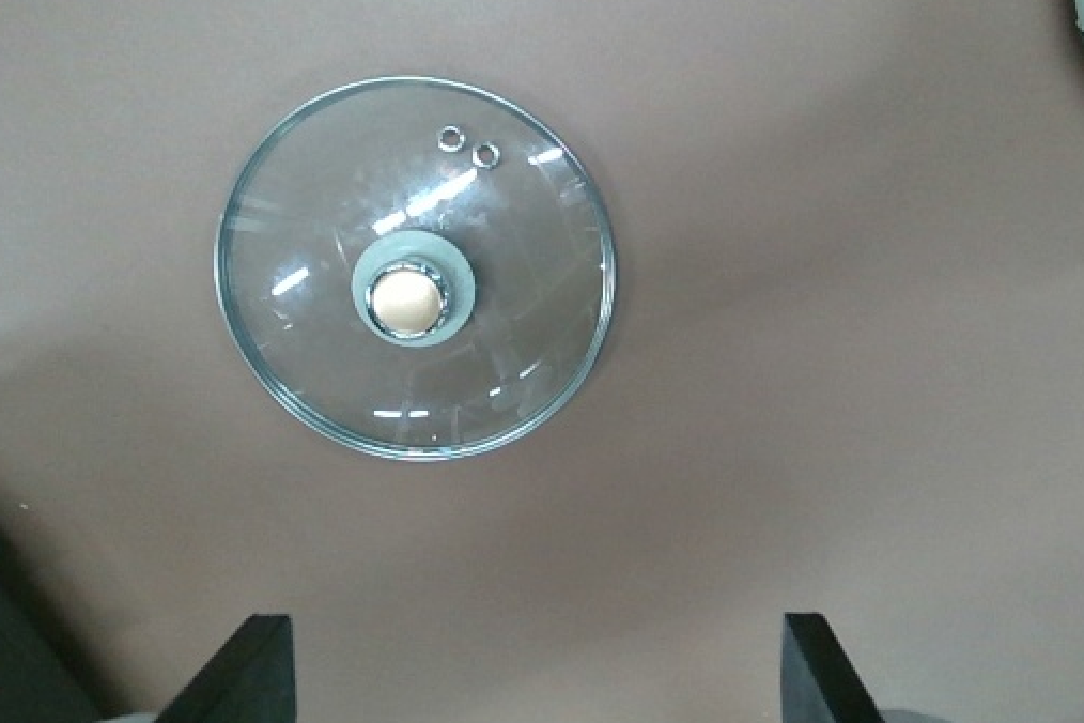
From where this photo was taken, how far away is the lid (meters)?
~0.519 meters
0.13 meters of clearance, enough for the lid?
nope
